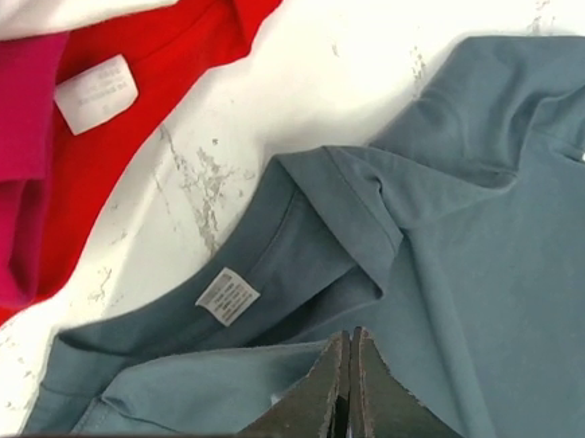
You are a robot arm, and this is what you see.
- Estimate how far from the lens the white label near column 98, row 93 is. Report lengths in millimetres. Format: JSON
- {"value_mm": 171}
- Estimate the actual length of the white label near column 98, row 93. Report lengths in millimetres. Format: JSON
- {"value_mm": 25}
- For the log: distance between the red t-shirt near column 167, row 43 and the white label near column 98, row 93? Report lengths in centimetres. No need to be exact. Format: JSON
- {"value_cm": 3}
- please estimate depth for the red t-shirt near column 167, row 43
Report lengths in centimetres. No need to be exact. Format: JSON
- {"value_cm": 19}
